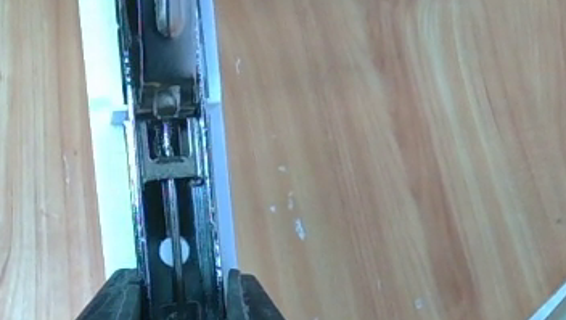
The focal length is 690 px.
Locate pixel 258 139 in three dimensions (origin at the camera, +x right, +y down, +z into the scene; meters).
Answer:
(-0.011, -0.009, 0.297)

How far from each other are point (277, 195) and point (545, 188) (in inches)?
4.18

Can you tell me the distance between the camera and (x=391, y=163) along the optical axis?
0.294m

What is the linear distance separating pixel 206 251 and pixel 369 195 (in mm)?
166

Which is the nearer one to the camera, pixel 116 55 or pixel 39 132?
pixel 116 55

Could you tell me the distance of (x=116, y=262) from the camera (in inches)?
5.16

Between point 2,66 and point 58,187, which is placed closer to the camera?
point 58,187

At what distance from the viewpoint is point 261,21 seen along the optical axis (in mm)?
319

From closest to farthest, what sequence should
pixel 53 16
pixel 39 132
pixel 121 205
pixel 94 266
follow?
pixel 121 205 < pixel 94 266 < pixel 39 132 < pixel 53 16

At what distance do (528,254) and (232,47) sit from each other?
0.490 feet

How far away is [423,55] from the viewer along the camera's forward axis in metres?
0.314

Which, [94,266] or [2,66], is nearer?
[94,266]

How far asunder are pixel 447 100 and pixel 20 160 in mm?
185

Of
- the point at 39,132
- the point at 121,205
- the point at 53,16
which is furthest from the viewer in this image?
the point at 53,16

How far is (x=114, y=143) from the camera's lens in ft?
0.437

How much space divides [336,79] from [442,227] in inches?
3.05

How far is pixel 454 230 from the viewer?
28.4 cm

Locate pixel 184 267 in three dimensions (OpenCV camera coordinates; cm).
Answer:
(-1.9, 2.1, 12.9)

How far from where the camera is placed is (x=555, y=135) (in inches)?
11.85

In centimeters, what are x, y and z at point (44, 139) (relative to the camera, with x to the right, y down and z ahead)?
(-10.5, -0.9, 29.4)

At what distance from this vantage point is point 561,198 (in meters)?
0.290

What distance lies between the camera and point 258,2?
0.323m

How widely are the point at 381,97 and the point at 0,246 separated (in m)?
0.174
